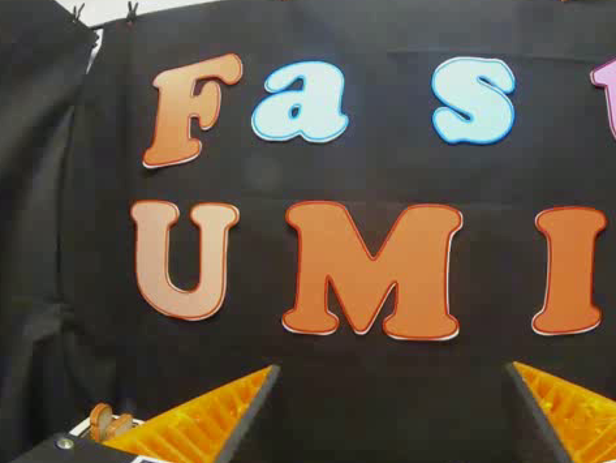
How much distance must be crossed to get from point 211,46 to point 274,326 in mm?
790

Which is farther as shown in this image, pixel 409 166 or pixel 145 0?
pixel 145 0

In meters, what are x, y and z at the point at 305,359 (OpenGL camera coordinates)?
(-0.015, -0.301, -0.848)

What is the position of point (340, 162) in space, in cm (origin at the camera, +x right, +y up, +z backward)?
(6.4, 16.1, -85.9)

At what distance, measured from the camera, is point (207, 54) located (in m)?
0.988

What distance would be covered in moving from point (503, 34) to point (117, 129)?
1006 mm

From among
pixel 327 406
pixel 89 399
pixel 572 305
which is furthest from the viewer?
pixel 89 399

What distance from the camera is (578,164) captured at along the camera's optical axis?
723 mm

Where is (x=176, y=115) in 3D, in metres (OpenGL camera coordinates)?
(-0.335, 0.314, -0.985)

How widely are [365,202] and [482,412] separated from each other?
55.0 cm

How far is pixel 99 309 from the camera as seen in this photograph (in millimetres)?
1006

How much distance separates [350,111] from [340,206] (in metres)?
0.234

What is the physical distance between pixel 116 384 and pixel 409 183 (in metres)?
0.937

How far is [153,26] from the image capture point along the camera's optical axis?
41.87 inches

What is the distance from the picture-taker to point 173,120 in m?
0.985

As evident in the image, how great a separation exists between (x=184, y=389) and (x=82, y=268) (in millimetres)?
440

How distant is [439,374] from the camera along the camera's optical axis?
771 mm

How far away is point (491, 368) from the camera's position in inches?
29.32

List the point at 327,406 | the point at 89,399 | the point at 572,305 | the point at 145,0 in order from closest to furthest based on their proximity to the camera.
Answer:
the point at 572,305 → the point at 327,406 → the point at 89,399 → the point at 145,0

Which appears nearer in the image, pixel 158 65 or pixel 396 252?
pixel 396 252

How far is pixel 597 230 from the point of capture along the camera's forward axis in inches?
27.66

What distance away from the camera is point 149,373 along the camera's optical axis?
3.152ft
